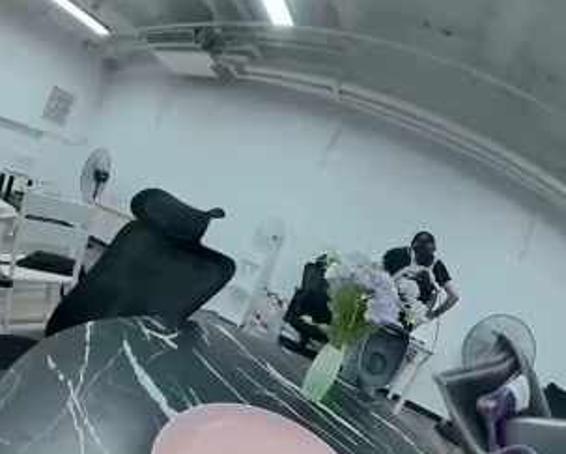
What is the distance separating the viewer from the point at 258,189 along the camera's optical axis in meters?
3.553

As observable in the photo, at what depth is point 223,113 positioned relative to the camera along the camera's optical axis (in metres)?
4.016

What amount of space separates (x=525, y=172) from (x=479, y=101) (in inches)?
35.09

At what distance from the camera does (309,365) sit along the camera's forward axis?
2.315ft

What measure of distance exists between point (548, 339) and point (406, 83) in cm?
320.3

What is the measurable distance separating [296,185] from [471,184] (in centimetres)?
199.2

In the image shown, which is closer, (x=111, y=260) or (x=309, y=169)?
(x=111, y=260)

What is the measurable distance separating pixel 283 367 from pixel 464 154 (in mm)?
3416

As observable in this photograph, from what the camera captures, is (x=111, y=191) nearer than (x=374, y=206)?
No

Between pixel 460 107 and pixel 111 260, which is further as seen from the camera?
pixel 460 107

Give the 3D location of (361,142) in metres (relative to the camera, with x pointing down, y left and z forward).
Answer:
(-1.012, -0.895, 3.381)

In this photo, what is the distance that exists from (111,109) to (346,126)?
13.292 ft

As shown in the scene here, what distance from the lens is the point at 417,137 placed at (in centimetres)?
323.2

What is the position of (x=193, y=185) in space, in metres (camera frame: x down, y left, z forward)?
(-0.576, 1.176, 3.833)

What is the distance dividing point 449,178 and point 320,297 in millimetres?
1988

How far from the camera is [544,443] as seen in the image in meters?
0.088

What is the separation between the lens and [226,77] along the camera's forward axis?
4140 millimetres

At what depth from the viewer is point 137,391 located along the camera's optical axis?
0.318 m

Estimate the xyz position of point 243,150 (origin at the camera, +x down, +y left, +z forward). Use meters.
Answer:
(-0.988, 0.494, 3.764)

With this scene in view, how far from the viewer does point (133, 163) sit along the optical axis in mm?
4266

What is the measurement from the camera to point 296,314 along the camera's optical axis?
2.668 meters

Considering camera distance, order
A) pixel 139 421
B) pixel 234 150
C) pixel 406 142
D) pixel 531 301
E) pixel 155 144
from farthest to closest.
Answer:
1. pixel 155 144
2. pixel 234 150
3. pixel 406 142
4. pixel 531 301
5. pixel 139 421

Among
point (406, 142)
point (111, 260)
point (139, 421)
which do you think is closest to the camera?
point (139, 421)
